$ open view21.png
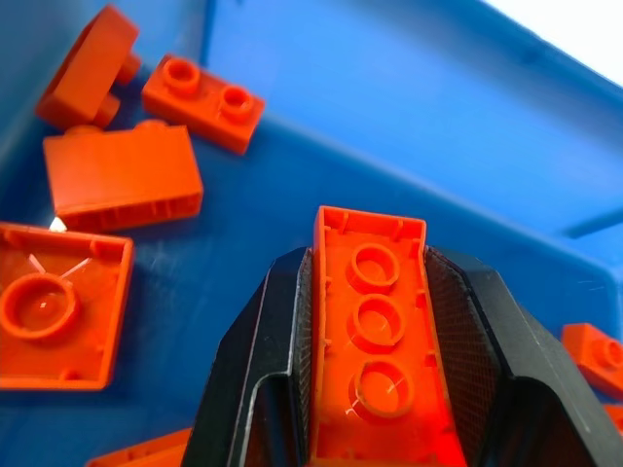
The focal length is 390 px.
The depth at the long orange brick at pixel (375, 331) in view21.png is 83mm.
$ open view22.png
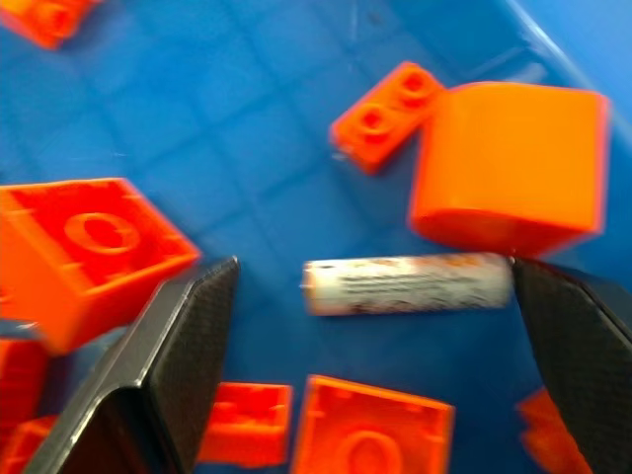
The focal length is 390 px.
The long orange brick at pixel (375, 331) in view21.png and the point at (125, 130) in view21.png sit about 90mm from each other.
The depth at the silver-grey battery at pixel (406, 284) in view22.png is 95mm.
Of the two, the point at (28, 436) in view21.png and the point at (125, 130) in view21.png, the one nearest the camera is the point at (28, 436) in view21.png.
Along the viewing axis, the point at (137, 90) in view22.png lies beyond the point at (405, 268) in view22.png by 28mm.
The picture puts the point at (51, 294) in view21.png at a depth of 83mm.
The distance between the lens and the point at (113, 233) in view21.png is 102mm.
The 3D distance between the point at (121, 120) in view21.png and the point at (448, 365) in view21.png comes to 108mm.
